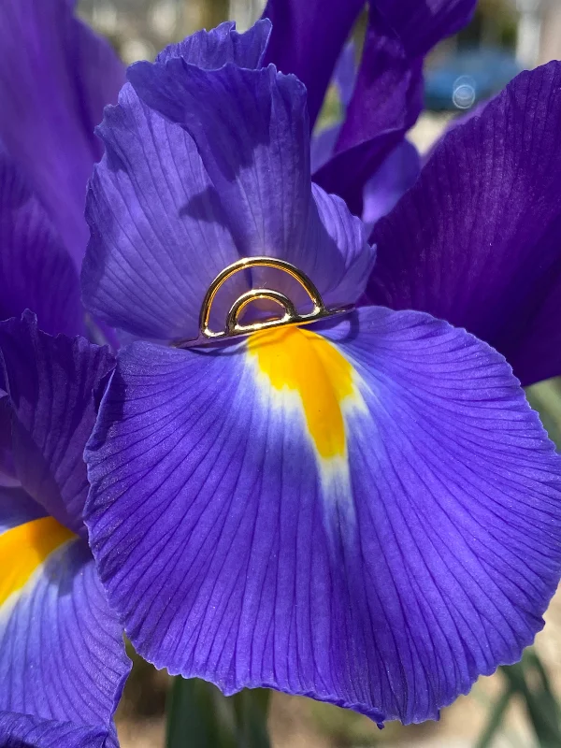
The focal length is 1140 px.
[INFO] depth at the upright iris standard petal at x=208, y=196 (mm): 120
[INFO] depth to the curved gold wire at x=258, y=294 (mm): 124
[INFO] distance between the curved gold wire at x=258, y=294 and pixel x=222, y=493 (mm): 23
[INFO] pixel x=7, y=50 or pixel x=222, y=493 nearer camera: pixel x=222, y=493
